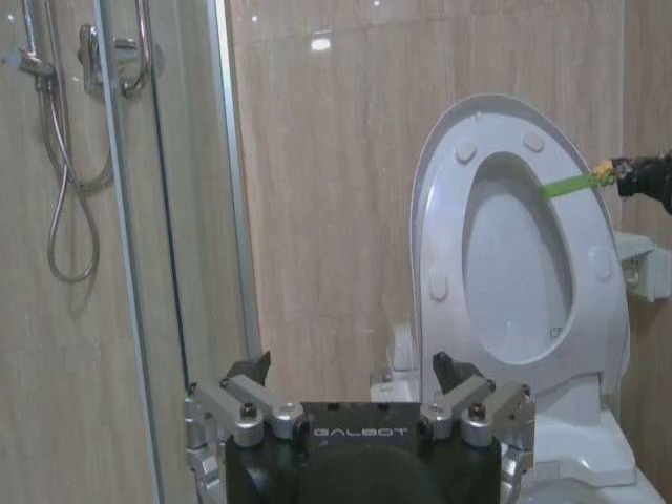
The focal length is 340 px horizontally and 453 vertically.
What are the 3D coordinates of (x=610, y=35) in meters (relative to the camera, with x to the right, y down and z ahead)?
(0.755, -0.453, 0.926)

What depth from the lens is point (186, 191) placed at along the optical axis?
665 millimetres

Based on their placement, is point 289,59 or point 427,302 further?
point 289,59

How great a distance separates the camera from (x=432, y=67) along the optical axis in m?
0.944

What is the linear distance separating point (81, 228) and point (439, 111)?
1059 millimetres

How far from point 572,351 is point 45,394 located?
136.3cm

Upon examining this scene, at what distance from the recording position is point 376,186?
0.955 m

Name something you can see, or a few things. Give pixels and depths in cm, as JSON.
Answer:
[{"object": "lid", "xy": [515, 242], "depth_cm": 69.7}]

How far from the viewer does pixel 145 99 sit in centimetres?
57.2

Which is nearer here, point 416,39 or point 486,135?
point 486,135

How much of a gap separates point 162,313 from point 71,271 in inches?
27.24

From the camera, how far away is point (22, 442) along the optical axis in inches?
39.91

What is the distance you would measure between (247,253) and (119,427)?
56.1 cm

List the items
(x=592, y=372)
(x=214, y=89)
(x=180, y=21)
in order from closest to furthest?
(x=592, y=372) → (x=180, y=21) → (x=214, y=89)

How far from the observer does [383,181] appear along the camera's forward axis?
95.5 centimetres

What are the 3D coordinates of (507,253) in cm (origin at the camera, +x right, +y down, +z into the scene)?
(35.3, -0.3, 69.7)

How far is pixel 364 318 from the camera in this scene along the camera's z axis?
0.963 metres

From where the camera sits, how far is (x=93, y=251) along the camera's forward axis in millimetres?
996
